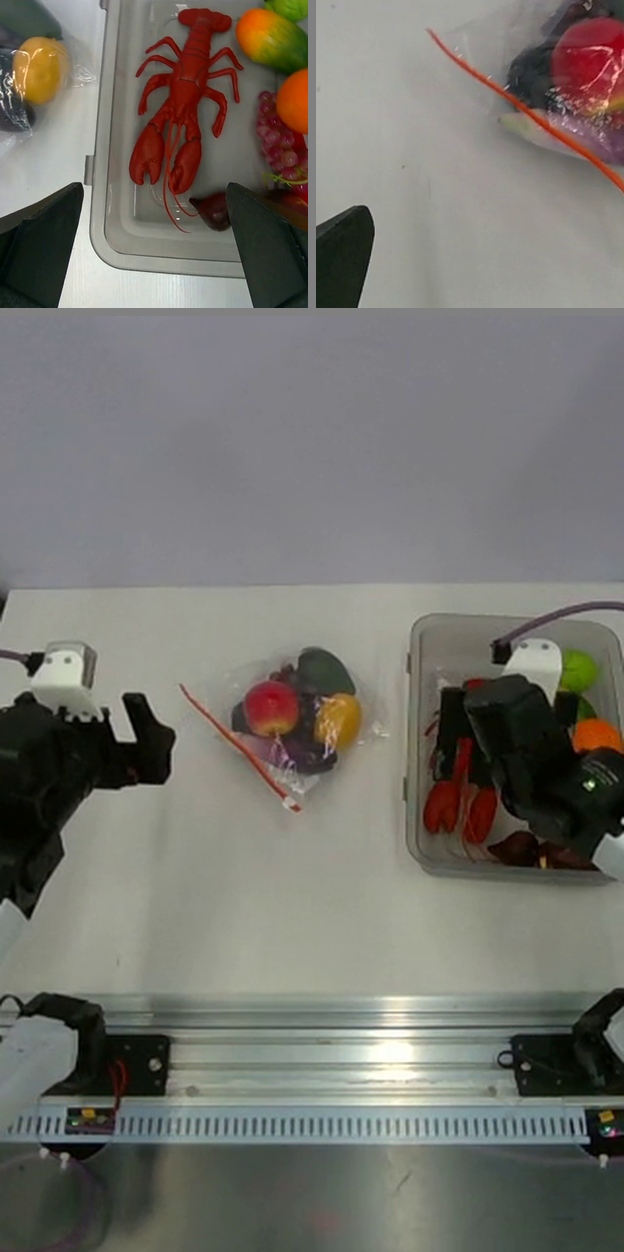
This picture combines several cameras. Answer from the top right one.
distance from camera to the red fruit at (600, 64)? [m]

0.351m

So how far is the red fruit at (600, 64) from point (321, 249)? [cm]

28.9cm

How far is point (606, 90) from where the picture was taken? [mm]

353mm

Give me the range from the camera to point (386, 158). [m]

0.418m

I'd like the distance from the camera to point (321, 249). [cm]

11.3cm

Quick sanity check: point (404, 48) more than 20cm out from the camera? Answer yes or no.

Yes

